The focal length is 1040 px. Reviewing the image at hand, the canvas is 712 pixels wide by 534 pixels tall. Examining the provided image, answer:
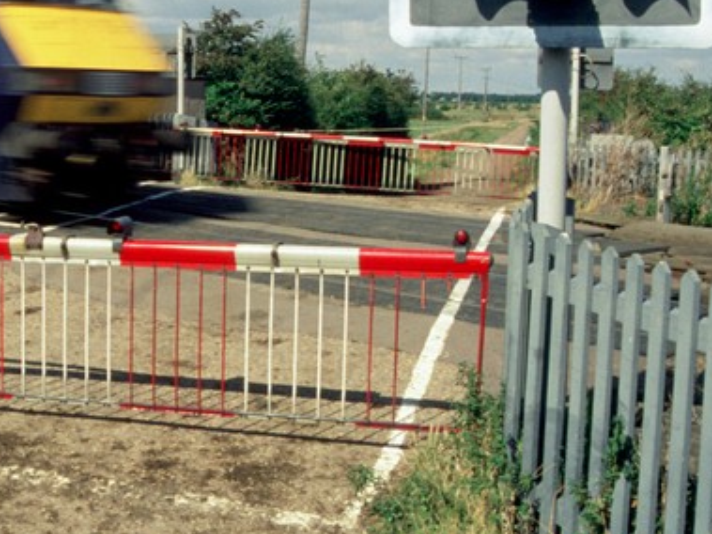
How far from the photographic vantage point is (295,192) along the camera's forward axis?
1959 cm

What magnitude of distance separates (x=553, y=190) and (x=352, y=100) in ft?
91.5

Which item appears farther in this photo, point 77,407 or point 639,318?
point 77,407

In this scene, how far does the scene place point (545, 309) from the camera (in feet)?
14.0

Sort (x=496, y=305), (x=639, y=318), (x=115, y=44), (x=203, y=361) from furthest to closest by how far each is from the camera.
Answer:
(x=115, y=44), (x=496, y=305), (x=203, y=361), (x=639, y=318)

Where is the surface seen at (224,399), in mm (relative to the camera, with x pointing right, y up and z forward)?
(-803, -801, 6364)

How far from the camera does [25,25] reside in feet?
37.9

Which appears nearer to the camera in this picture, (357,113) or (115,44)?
(115,44)

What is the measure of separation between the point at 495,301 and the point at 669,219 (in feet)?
24.7

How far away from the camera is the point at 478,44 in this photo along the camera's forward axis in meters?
4.36

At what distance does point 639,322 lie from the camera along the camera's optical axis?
3.76m

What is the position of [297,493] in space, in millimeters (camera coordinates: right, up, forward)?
(-293, -1081, 5130)

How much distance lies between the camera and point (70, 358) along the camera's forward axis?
278 inches

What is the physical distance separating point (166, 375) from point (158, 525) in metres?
2.26

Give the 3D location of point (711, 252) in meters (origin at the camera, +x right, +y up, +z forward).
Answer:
(4.12, 0.20, 13.48)

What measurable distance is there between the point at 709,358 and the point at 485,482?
4.19ft

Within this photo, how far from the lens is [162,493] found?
498 centimetres

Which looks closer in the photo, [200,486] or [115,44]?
[200,486]

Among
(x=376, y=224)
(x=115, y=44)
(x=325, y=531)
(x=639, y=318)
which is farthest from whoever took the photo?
(x=376, y=224)

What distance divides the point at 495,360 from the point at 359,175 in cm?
1617

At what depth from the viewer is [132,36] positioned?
1263cm

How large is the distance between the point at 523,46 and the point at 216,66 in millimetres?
23010
